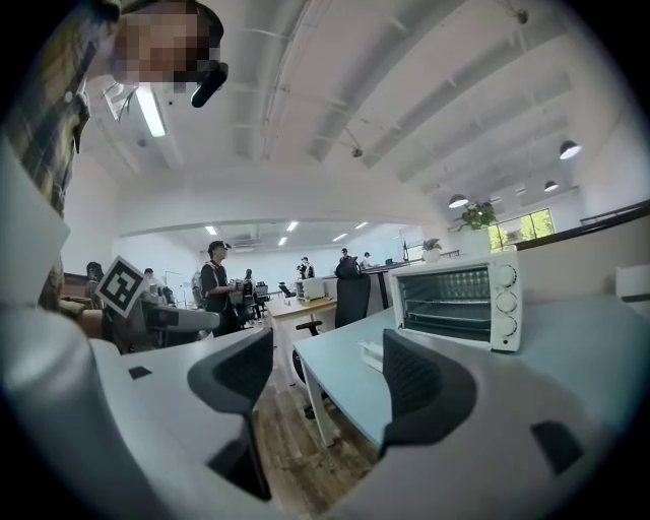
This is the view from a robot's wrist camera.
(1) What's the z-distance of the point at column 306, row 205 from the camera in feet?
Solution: 10.0
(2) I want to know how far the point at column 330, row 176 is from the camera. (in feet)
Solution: 10.9
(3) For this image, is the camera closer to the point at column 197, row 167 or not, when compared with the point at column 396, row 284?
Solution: no
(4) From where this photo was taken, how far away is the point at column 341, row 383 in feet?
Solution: 1.1
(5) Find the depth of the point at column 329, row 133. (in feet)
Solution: 7.8
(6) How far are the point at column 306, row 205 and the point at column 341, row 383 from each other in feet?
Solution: 10.1
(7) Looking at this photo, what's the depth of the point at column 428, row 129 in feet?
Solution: 7.5
